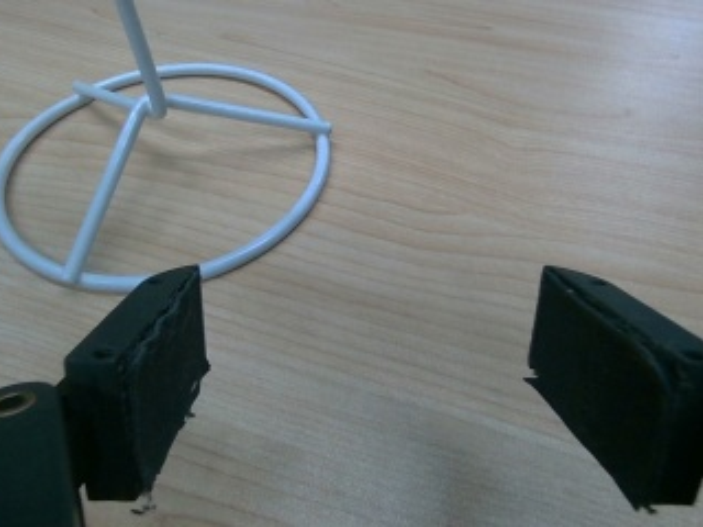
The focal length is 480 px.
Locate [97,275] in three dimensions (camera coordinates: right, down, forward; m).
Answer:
(-0.084, 0.004, 0.153)

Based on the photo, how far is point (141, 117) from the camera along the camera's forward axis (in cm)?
16.9

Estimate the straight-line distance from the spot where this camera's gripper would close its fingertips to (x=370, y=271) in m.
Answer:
0.05

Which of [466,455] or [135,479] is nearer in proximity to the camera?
[135,479]

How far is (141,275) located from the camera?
159mm

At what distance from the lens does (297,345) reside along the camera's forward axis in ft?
0.48

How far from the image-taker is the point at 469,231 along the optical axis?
6.96 inches

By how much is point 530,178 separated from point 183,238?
0.14 m

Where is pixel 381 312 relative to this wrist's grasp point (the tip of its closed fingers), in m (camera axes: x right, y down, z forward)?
(0.006, 0.009, 0.041)

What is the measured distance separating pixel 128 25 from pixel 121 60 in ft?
0.39

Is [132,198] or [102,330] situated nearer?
[102,330]

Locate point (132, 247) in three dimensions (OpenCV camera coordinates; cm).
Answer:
(-7.8, -0.6, 16.7)

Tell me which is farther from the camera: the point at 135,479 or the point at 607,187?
the point at 607,187

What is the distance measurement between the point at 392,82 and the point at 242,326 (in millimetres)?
150

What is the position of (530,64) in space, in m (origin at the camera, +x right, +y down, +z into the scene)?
(0.092, -0.102, 0.250)

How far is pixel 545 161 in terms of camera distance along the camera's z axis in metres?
0.20

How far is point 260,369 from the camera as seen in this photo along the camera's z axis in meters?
0.14

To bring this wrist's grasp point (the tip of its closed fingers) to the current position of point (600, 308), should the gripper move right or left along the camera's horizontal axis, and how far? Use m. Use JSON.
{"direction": "right", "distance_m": 0.039}

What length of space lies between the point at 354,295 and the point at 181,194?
82mm

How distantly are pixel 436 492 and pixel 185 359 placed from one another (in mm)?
76

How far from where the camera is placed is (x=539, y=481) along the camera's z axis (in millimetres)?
124

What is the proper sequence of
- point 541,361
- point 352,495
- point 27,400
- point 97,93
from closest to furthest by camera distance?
point 27,400
point 541,361
point 352,495
point 97,93

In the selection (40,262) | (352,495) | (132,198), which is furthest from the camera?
(132,198)

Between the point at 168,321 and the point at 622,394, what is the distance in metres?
0.07

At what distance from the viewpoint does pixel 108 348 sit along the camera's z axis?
6.3 cm

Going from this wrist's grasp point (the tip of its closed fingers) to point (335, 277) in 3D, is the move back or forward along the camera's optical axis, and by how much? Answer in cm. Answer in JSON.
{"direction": "forward", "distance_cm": 4.9}

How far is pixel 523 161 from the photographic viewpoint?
0.20 meters
